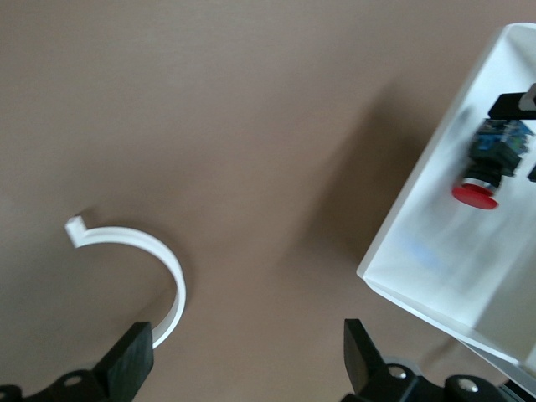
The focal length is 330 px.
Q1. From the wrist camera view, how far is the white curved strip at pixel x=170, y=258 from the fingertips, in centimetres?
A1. ~22.5 centimetres

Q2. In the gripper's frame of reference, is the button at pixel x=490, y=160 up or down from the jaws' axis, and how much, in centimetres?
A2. 9.0 centimetres up

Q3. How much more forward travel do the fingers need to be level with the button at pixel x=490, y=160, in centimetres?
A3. ~11.8 centimetres

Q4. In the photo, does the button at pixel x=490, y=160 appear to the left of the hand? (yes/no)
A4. no

